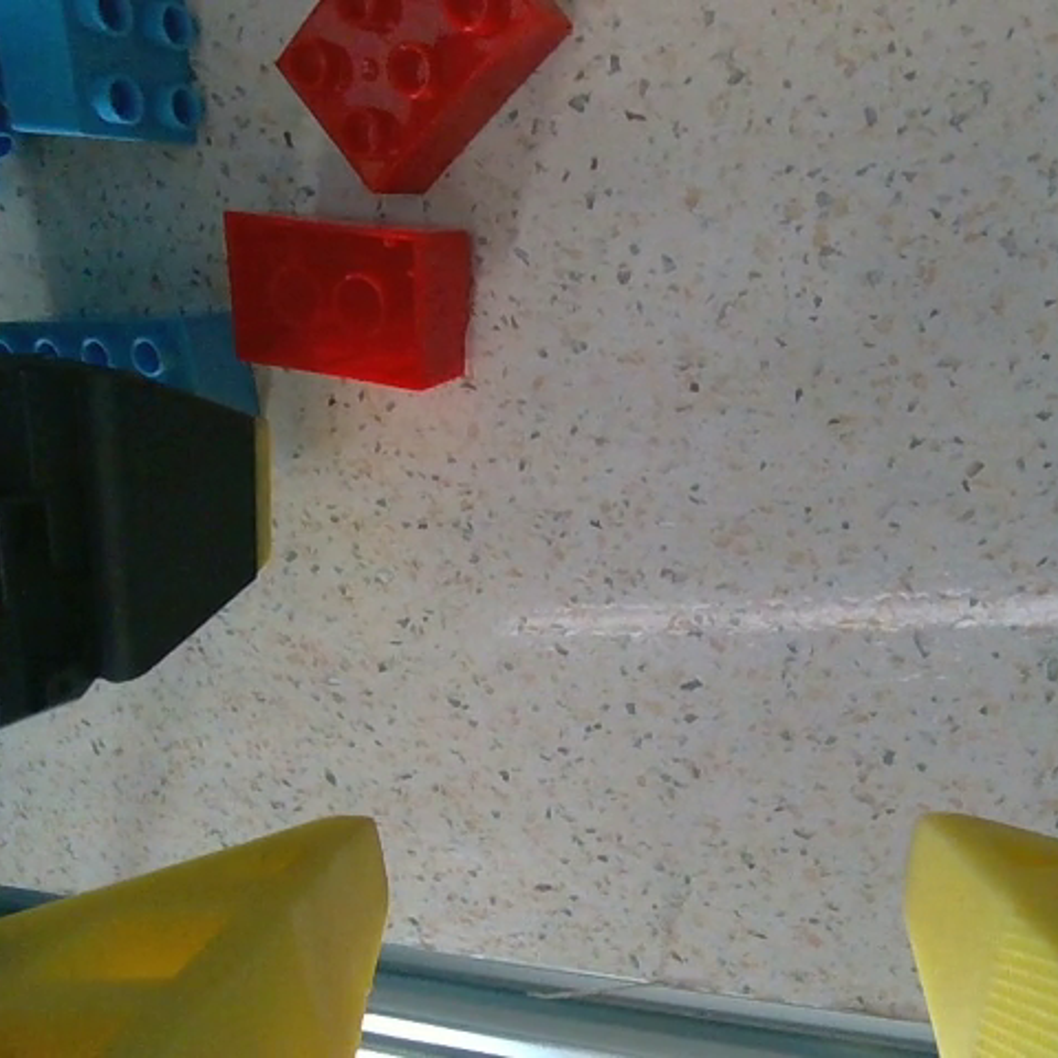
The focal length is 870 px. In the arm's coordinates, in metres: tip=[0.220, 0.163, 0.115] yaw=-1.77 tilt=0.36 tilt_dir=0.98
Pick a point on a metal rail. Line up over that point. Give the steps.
Metal rail: at (651, 1021)
Where the gripper would land: (801, 548)
Error right in the picture ~ -0.039 m
Error up in the picture ~ -0.160 m
Picture right, in the arm's axes = (cos(yaw), sin(yaw)) = (cos(-1.77), sin(-1.77)) = (-0.198, -0.980)
Picture up, in the arm's axes = (-sin(yaw), cos(yaw)) = (0.980, -0.198)
Move = error right * picture right + error up * picture up = -0.039 * (-0.198, -0.980) + (-0.160) * (0.980, -0.198) = (-0.149, 0.070) m
Goal = tip + move = (0.220, 0.163) + (-0.149, 0.070) = (0.071, 0.233) m
Distance to move = sqrt((-0.149)**2 + 0.070**2) = 0.165 m
Lined up already (within 0.02 m)? 0.165 >= 0.02, so no
